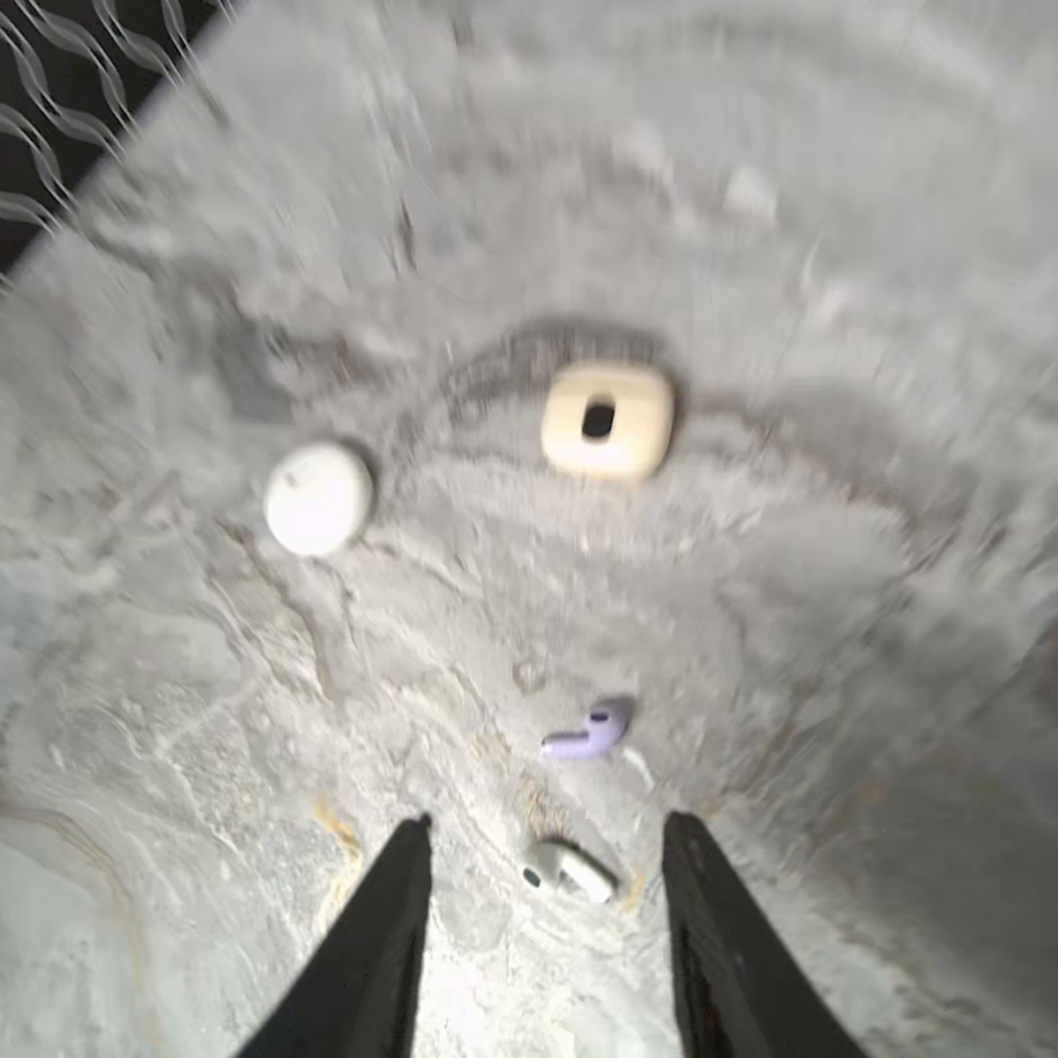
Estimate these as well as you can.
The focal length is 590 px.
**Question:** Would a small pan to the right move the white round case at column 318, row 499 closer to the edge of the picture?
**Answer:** Yes

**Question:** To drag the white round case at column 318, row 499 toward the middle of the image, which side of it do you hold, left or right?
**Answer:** Right

